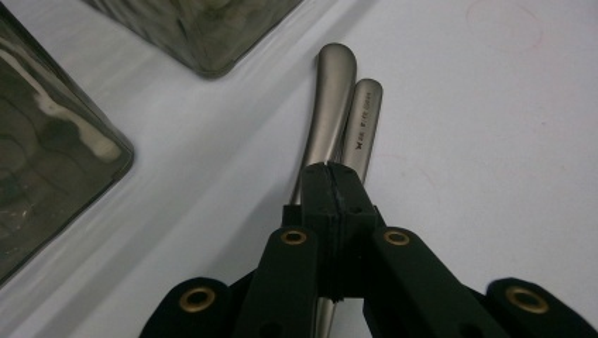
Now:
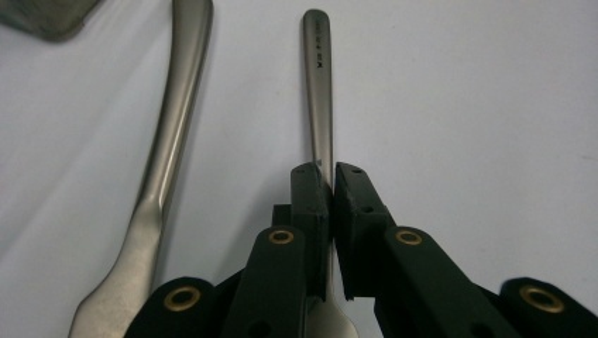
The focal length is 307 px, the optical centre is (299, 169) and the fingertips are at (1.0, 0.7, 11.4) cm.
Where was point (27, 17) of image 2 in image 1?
[193, 56]
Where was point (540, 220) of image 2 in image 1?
out of view
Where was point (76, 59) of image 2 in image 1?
[220, 98]
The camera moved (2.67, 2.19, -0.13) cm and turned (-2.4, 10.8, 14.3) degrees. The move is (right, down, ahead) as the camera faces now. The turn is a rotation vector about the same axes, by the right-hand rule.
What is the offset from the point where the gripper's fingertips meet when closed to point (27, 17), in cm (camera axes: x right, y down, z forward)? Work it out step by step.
In image 1: (193, 56)
Lens distortion: small
With the camera's turn undone = (193, 56) rotated by (2.4, -10.8, -14.3) degrees = (91, 70)
Shift in x = 91 - 27 = 64 px
Pixels from centre = 91 - 299 = -208 px
Depth = (focal length × move right - pixels from centre × move ahead) / shift = (307 × 2.67 - (-208) × (-0.13)) / 64 = (819.69 - 27.04) / 64 = 792.65 / 64 = 12.4 cm
Right of the camera = (x - centre x) × depth / focal length = (27 - 299) × 12.4 / 307 = -11.0 cm
Down from the camera = (y - centre y) × depth / focal length = (17 - 169) × 12.4 / 307 = -6.1 cm
Offset = (right, down, depth) - fingertips = (-11.0, -6.1, 12.4) - (1.0, 0.7, 11.4) = (-12.0, -6.8, 1.0) cm
Between the fingers? no
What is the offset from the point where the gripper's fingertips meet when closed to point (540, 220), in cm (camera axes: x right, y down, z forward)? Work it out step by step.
In image 1: out of view, so can't triangulate
Estimated depth ≈ 12.2 cm
Right of the camera = (x - centre x) × depth / focal length = (540 - 299) × 12.2 / 307 = 9.6 cm
Down from the camera = (y - centre y) × depth / focal length = (220 - 169) × 12.2 / 307 = 2.0 cm
Offset = (right, down, depth) - fingertips = (9.6, 2.0, 12.2) - (1.0, 0.7, 11.4) = (8.6, 1.3, 0.8) cm
Between the fingers? no
